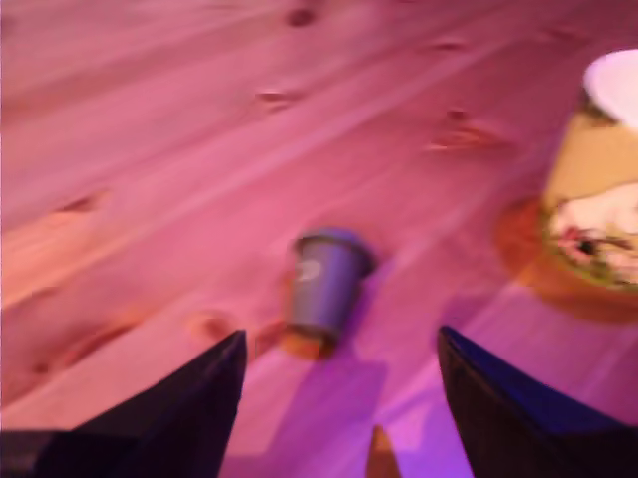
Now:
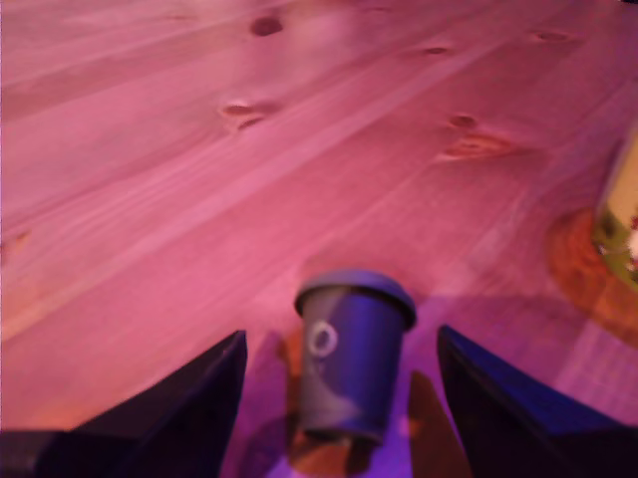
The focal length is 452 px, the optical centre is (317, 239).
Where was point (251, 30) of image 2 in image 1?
[288, 21]
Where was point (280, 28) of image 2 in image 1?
[314, 19]
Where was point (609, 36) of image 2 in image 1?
[616, 37]
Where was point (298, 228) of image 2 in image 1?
[307, 197]
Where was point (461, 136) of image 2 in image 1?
[451, 129]
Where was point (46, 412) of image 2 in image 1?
[126, 308]
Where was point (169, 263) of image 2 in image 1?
[210, 217]
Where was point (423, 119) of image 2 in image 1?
[423, 111]
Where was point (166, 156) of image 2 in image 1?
[210, 134]
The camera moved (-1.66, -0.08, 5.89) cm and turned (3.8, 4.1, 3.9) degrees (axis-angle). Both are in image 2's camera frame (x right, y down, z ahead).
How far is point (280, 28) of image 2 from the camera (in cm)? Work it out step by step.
Match in image 1: (314, 19)
Lens distortion: small
With the camera's turn undone = (314, 19) rotated by (-3.8, -4.1, -3.9) degrees = (269, 56)
Disparity in y = 56 - 28 = 28 px
Pixels from centre = 56 - 239 = -183 px
Depth = (focal length * move down - pixels from centre * move ahead) / disparity = (452 * (-0.08) - (-183) * 5.89) / 28 = (-36.16 - (-1077.87)) / 28 = 1041.71 / 28 = 37.2 cm
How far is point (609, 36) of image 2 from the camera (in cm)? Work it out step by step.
Match in image 1: (616, 37)
Lens distortion: small
With the camera's turn undone = (616, 37) rotated by (-3.8, -4.1, -3.9) degrees = (552, 62)
Disparity in x = 552 - 609 = -57 px
Pixels from centre = 552 - 317 = 235 px
Depth = (focal length * move right - pixels from centre * move ahead) / disparity = (452 * (-1.66) - 235 * 5.89) / (-57) = (-750.32 - 1384.15) / (-57) = -2134.47 / (-57) = 37.4 cm
